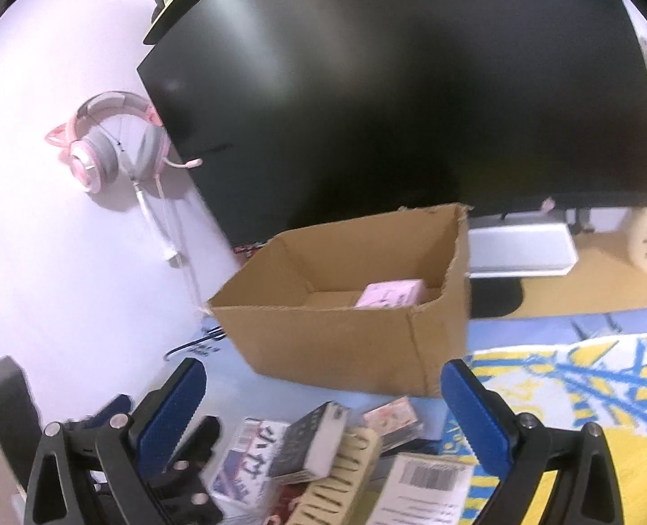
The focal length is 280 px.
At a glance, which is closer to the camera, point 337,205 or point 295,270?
point 337,205

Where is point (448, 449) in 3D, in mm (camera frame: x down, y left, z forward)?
(132, -90, 151)

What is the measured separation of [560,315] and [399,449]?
20.8cm

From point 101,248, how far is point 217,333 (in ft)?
0.81

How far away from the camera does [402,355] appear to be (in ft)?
0.56

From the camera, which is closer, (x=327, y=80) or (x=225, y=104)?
(x=327, y=80)

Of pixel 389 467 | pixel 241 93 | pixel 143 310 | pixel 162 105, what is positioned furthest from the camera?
pixel 143 310

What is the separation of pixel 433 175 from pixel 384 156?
2.10 inches

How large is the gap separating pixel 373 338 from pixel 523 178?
0.21m

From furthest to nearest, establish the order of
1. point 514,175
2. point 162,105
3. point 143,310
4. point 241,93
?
point 143,310 > point 162,105 > point 241,93 > point 514,175

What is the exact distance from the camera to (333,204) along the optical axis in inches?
12.69

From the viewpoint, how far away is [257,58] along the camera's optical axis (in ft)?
0.77

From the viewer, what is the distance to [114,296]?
0.36 metres

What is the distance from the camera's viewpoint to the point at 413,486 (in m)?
0.10

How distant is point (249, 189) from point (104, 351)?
0.35 m

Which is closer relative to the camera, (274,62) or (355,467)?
(355,467)

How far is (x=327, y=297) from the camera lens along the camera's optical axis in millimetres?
382

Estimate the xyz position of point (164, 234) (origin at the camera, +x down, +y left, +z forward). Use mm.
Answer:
(-53, 278, 431)

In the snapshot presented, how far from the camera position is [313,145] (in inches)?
11.20

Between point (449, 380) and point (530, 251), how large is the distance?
251 mm

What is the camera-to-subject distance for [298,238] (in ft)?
1.17

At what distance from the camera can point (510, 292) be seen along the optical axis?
26.2cm

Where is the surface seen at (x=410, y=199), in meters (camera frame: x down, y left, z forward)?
(-0.068, -0.092, 0.281)
